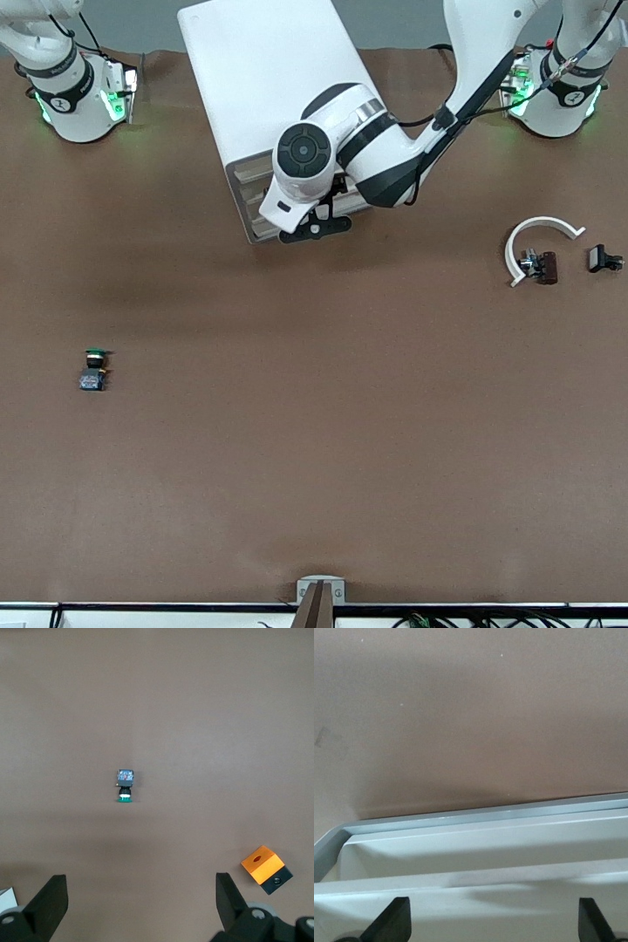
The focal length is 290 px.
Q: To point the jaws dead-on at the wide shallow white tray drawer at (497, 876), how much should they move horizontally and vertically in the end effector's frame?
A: right: 0.001 metres, up: 0.019 metres
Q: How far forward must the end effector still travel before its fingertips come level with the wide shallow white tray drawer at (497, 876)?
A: about 0.008 metres
